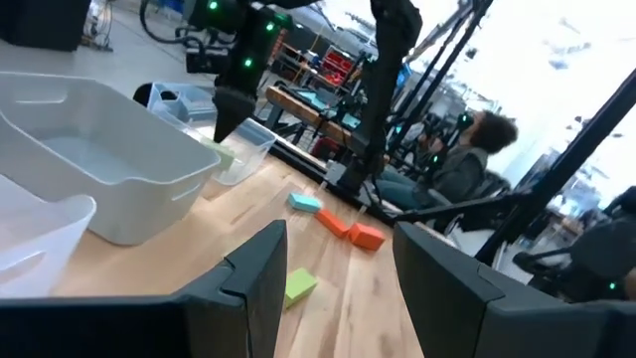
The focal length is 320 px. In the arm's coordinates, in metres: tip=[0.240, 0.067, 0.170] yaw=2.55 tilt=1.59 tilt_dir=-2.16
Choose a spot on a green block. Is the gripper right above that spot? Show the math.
Green block: pixel (301, 281)
Going straight down, the gripper lands: below the picture
Offset right in the picture ≈ 0.059 m
Offset up in the picture ≈ 0.214 m
Picture right, in the arm's axes = (cos(yaw), sin(yaw)) = (cos(2.55), sin(2.55)) = (-0.830, 0.558)
Picture up, in the arm's axes = (-sin(yaw), cos(yaw)) = (-0.558, -0.830)
Move = offset right × picture right + offset up × picture up = 0.059 × (-0.830, 0.558) + 0.214 × (-0.558, -0.830) = (-0.168, -0.145) m
Target = tip + move = (0.240, 0.067) + (-0.168, -0.145) = (0.072, -0.078) m
Length of the move = √((-0.168)² + (-0.145)²) = 0.222 m
Lined up (within 0.02 m)? 0.222 ≥ 0.02, so no
